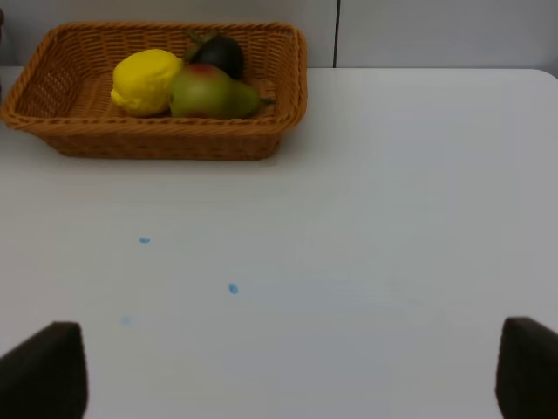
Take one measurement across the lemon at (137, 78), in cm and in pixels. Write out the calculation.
Physical size ≈ 5.9 cm
Edges: (113, 70), (169, 90)
Size in the image = √((169 - 113)² + (90 - 70)²) = 59 px
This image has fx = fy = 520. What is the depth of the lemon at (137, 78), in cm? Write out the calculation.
Distance = focal length · physical size / size in the image = 520 · 5.9 / 59 = 52.0 cm
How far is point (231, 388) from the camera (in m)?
0.381
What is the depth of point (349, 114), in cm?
60.7
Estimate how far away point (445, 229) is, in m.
0.481
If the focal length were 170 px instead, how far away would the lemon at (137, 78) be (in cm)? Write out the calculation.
Distance = focal length · physical size / size in the image = 170 · 5.9 / 59 = 17.0 cm
